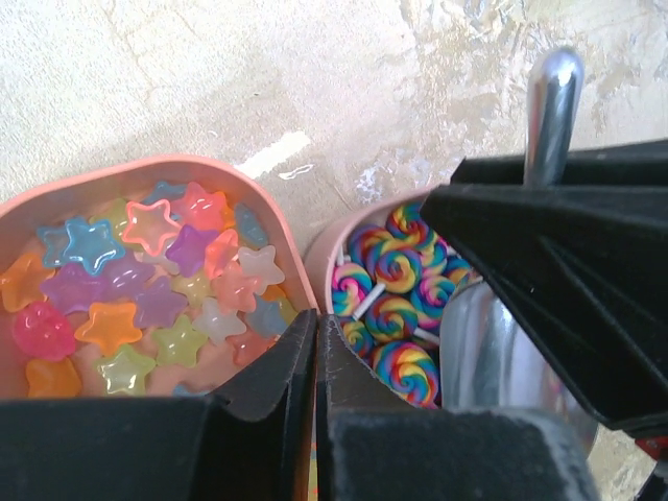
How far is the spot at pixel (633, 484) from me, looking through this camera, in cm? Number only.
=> 27.4
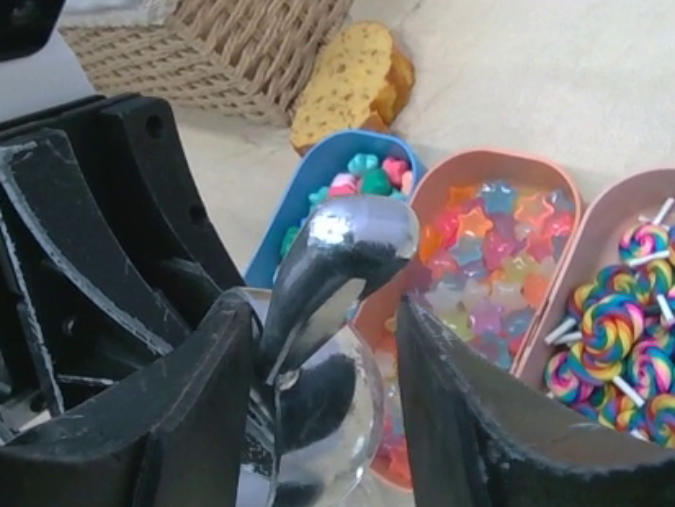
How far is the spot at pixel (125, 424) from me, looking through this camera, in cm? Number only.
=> 7.8
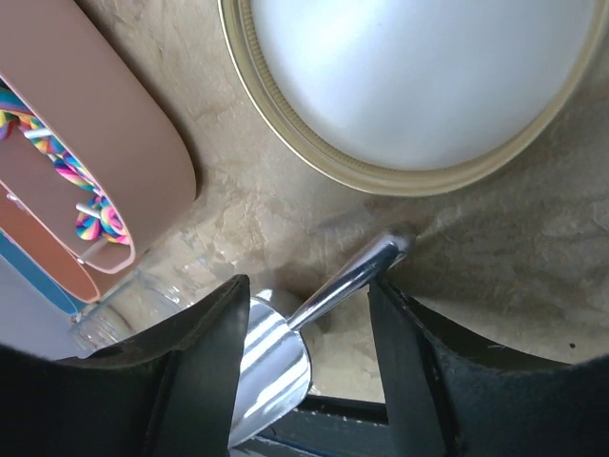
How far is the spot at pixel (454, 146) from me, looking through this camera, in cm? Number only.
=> 9.4
